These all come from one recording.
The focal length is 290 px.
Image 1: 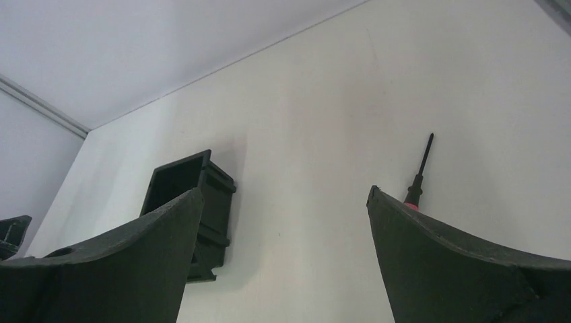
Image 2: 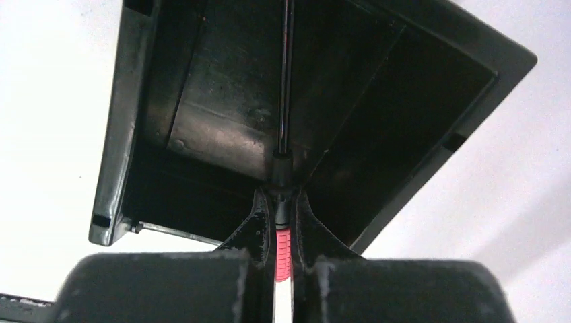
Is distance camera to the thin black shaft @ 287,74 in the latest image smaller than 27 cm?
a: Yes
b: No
a: Yes
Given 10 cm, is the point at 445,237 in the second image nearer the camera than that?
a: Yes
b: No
b: No
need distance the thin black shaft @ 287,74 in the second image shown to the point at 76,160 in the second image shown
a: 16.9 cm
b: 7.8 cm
a: 16.9 cm
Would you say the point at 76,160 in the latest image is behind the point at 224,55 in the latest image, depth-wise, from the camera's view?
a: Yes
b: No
a: Yes
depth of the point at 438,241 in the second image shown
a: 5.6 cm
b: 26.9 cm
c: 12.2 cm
b: 26.9 cm
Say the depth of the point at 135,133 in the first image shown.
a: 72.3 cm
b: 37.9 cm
a: 72.3 cm
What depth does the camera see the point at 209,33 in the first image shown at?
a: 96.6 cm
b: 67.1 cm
b: 67.1 cm
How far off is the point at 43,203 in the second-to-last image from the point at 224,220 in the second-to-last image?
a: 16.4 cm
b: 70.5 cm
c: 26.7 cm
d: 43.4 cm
b: 70.5 cm
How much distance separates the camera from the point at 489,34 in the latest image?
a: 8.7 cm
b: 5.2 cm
a: 8.7 cm
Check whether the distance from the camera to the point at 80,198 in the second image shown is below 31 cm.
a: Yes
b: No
a: Yes
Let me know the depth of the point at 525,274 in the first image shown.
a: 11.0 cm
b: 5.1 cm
b: 5.1 cm
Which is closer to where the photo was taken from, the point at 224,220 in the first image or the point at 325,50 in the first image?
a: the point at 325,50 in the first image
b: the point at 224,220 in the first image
b: the point at 224,220 in the first image
